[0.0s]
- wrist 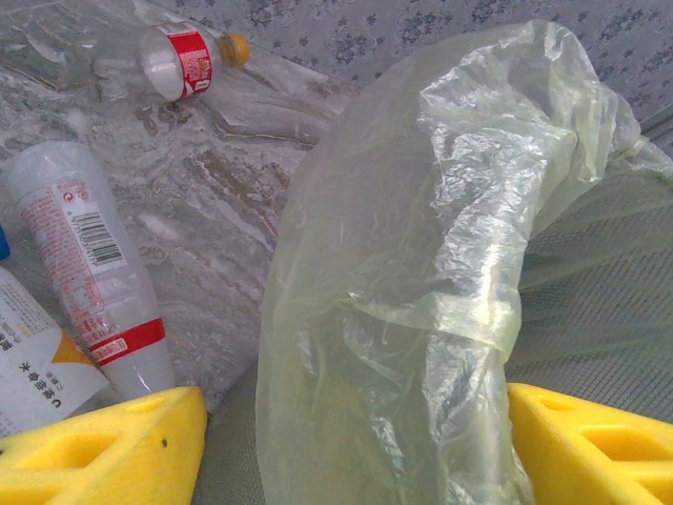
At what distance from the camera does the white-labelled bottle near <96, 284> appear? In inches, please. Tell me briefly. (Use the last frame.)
9.9 inches from the camera.
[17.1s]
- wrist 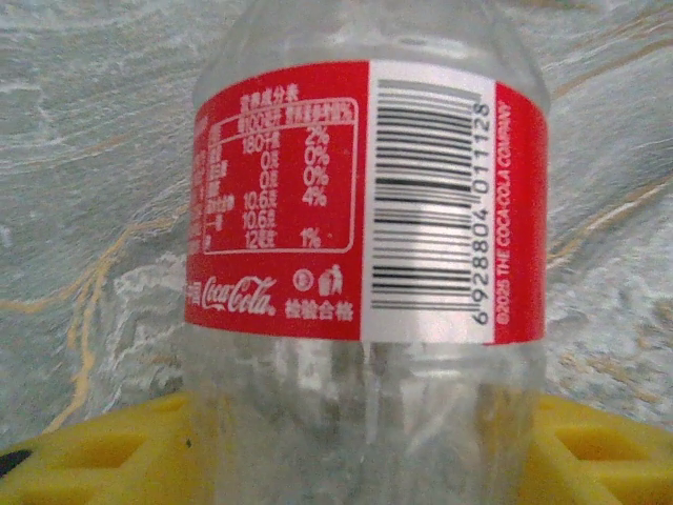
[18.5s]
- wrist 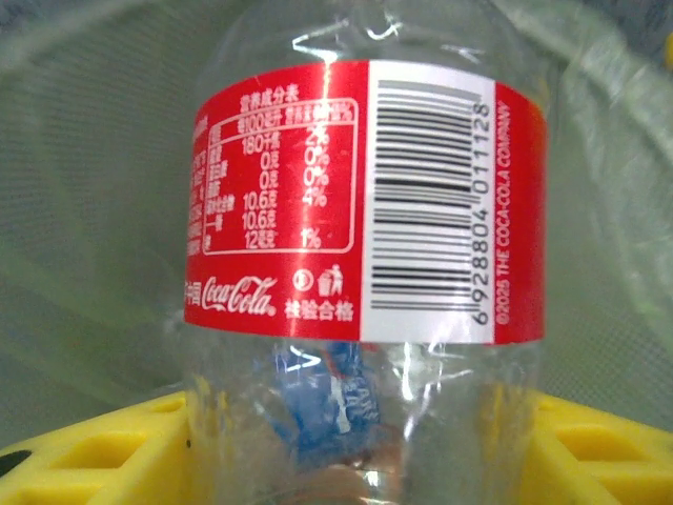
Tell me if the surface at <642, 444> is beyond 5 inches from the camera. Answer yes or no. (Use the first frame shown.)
No
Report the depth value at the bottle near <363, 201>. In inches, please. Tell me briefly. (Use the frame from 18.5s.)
2.4 inches, roughly.
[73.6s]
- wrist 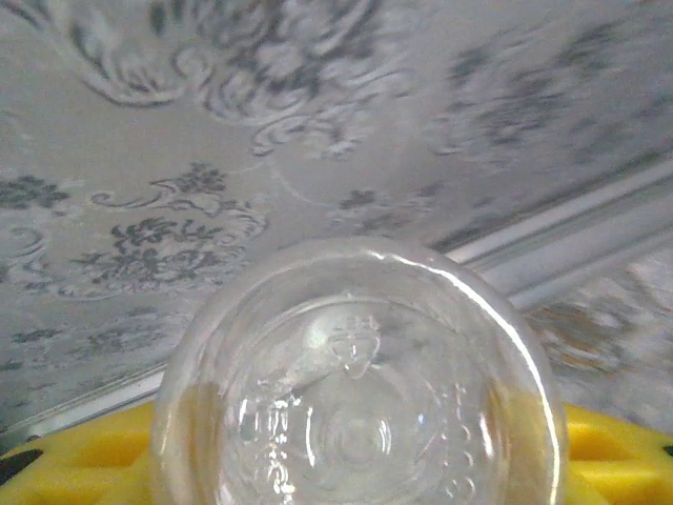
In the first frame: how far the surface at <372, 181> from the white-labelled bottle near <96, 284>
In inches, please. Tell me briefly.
Best guess: 8.9 inches.
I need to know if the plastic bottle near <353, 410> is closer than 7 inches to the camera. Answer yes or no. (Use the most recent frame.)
Yes
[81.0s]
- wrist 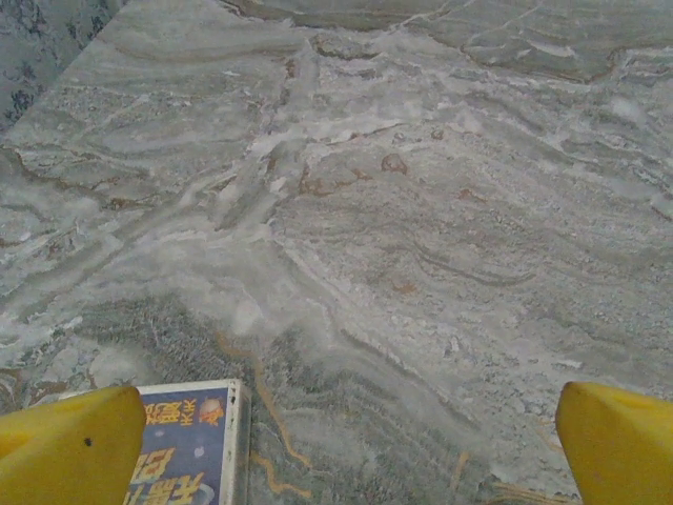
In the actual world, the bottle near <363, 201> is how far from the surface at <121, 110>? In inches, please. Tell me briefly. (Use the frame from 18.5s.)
Somewhere around 5.5 inches.
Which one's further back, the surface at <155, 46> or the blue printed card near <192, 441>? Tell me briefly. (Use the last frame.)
The farther one is the surface at <155, 46>.
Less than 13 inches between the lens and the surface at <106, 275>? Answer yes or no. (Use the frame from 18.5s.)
Yes
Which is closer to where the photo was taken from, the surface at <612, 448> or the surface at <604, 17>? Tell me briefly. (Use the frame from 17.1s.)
The surface at <612, 448>.
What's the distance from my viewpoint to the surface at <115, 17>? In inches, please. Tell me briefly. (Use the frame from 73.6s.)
About 2.0 inches.
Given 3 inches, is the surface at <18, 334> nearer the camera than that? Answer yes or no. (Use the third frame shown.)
No
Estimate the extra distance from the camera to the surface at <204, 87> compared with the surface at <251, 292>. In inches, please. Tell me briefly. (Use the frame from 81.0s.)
Looks like 3.6 inches.
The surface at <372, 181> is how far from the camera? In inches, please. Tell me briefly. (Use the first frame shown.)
3.7 inches.
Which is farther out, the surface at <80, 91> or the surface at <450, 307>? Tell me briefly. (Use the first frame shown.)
The surface at <80, 91> is farther.
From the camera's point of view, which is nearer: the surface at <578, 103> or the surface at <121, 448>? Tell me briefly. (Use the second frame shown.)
The closer one is the surface at <121, 448>.
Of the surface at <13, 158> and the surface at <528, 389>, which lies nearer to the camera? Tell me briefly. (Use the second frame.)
It looks like the surface at <528, 389> is nearer.
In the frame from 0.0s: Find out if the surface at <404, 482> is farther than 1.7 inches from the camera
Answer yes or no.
Yes
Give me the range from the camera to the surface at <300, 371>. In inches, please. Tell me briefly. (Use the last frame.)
Close to 6.1 inches.
